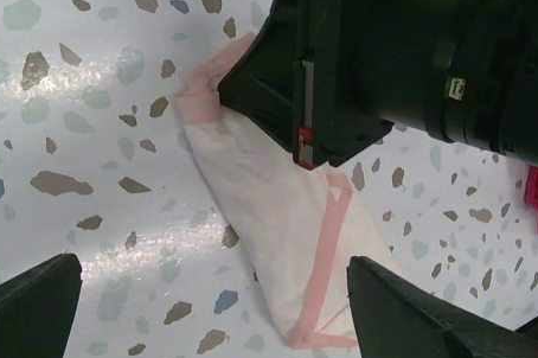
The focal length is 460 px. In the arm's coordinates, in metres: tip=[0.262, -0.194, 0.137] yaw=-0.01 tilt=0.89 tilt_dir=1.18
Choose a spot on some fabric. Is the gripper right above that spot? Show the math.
Fabric: at (300, 221)
Going straight down, the gripper lands at: (126, 224)
Error right in the image ≈ 0.113 m
Error up in the image ≈ -0.002 m
Image right, in the arm's axes = (cos(yaw), sin(yaw)) = (cos(-0.01), sin(-0.01)) = (1.000, -0.010)
Image up, in the arm's axes = (-sin(yaw), cos(yaw)) = (0.010, 1.000)
Move = error right × image right + error up × image up = 0.113 × (1.000, -0.010) + (-0.002) × (0.010, 1.000) = (0.113, -0.003) m
Goal = tip + move = (0.262, -0.194) + (0.113, -0.003) = (0.375, -0.197) m
Distance to move = √(0.113² + (-0.003)²) = 0.113 m
Lined up (within 0.02 m)? 0.113 ≥ 0.02, so no
